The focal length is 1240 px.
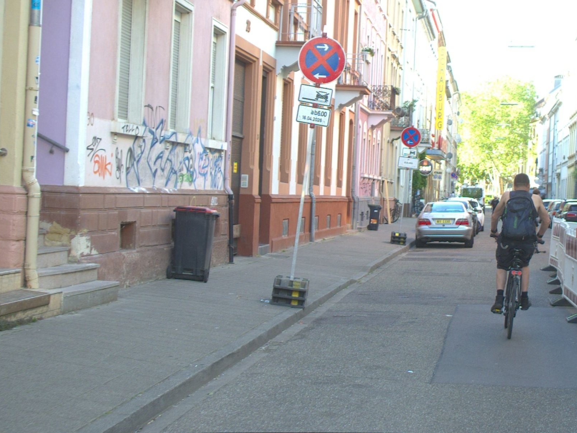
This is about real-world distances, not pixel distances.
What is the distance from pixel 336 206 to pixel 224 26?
49.6ft

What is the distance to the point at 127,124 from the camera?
15.0 meters

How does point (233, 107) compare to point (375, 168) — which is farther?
point (375, 168)

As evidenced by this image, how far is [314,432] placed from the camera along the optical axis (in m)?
7.75

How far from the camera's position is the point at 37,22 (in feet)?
39.4

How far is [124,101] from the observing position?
49.2 ft

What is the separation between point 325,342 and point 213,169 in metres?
7.95

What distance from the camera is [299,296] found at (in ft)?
50.6

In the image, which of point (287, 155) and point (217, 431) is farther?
point (287, 155)

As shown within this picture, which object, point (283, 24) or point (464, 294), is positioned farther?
point (283, 24)

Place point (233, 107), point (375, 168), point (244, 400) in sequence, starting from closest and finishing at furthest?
point (244, 400), point (233, 107), point (375, 168)

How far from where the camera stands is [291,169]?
93.4 feet

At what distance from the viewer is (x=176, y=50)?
57.0ft

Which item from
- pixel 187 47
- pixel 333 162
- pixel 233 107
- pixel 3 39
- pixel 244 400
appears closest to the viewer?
pixel 244 400

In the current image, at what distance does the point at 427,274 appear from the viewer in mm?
22865

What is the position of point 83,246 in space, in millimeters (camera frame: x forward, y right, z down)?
(13757, -2289, 332)

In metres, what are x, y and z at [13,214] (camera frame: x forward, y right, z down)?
(11.85, -2.64, -0.01)

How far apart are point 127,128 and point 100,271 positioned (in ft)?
6.72

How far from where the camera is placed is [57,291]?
1179cm

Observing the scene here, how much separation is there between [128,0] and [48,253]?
387 centimetres

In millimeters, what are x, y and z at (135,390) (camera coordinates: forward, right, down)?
(8413, -1041, 1179)

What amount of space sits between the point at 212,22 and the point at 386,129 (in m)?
30.2

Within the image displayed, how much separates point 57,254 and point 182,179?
16.4 ft
